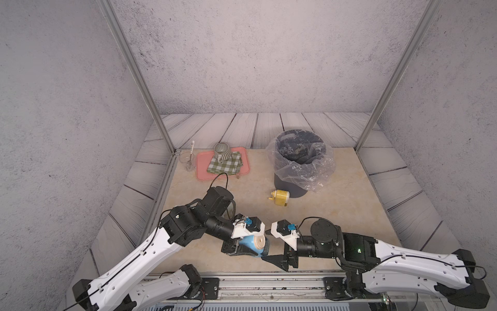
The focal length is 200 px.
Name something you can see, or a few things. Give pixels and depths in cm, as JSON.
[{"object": "blue pencil sharpener", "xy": [257, 243], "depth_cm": 55.6}, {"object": "pink plastic tray", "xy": [204, 158], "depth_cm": 118.8}, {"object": "ribbed grey cup", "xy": [223, 153], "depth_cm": 111.2}, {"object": "aluminium mounting rail", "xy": [207, 288], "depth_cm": 74.3}, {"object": "green checkered cloth", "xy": [233, 165], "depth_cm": 113.2}, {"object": "dark grey trash bin", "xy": [299, 154], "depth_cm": 97.4}]
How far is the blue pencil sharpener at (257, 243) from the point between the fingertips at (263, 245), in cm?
5.0
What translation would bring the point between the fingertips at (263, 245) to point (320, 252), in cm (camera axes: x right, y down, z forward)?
14.5, -1.5, -7.9
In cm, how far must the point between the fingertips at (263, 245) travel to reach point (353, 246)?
24.8
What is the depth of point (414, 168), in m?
0.838
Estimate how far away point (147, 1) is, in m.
0.718
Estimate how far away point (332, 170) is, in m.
0.801
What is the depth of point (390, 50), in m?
0.845
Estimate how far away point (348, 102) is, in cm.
102.6
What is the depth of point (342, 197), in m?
1.011
